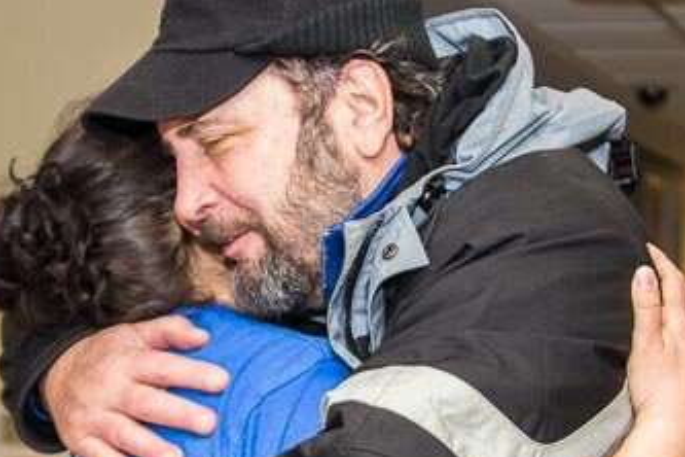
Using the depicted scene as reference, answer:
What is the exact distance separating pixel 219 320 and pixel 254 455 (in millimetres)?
184

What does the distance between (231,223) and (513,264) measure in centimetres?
35

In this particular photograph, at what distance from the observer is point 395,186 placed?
151 centimetres

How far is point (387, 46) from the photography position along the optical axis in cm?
148

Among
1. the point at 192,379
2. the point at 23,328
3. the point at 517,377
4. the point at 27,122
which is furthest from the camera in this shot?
the point at 27,122

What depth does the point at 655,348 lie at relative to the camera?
1.39 m

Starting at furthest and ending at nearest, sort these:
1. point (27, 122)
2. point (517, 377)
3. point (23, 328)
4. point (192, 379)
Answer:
point (27, 122) > point (23, 328) > point (192, 379) > point (517, 377)

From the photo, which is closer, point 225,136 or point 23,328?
point 225,136

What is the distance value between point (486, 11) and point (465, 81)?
210mm

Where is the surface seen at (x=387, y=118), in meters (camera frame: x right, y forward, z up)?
(0.04, 1.51, 0.09)

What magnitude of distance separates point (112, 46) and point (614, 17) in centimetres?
194

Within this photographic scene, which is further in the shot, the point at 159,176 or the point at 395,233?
the point at 159,176

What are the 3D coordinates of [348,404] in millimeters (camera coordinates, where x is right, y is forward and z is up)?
(4, 1134, -112)

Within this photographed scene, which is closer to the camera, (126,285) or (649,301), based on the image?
(649,301)

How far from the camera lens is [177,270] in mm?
1604

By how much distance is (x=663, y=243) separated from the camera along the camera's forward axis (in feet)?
35.6

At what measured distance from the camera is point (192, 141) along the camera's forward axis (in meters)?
1.48

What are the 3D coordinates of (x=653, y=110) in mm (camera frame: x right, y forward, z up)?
(1527, 8796, 581)

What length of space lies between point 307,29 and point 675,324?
0.37 metres

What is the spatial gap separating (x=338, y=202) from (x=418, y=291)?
25 centimetres

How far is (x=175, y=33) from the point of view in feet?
4.75

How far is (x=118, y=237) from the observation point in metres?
1.60

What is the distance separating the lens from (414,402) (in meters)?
1.12
